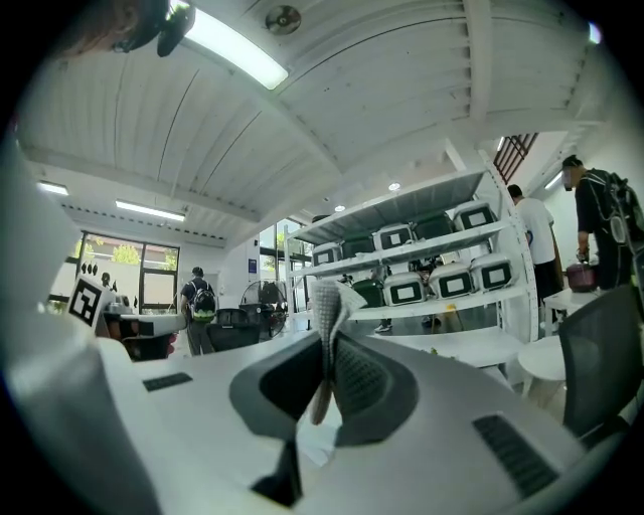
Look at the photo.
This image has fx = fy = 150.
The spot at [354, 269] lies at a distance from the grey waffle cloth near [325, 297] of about 1.7 m.
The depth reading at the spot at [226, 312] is 1.2 m.
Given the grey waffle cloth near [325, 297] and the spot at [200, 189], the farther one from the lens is the spot at [200, 189].
